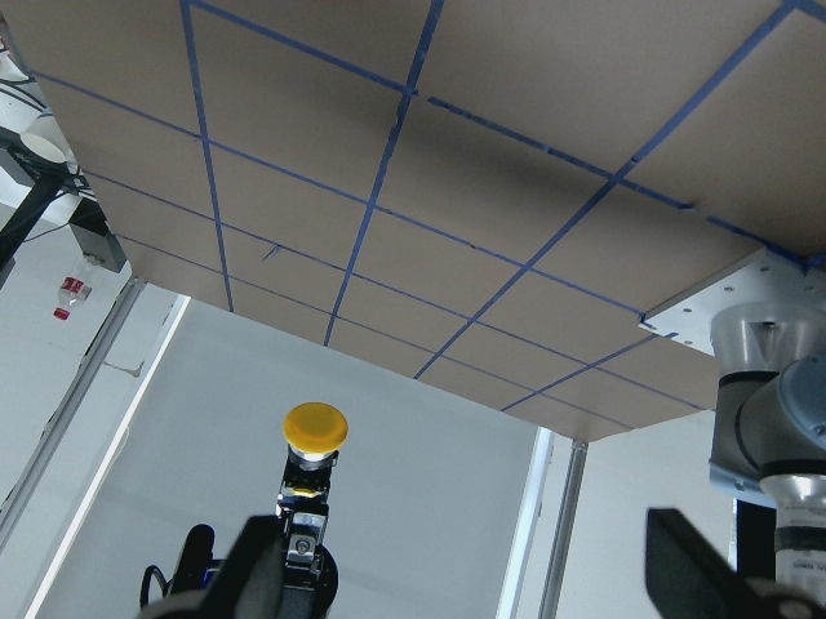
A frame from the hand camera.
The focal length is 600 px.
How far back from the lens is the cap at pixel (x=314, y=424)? Approximately 41.7 centimetres.
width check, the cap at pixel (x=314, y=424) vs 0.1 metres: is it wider no
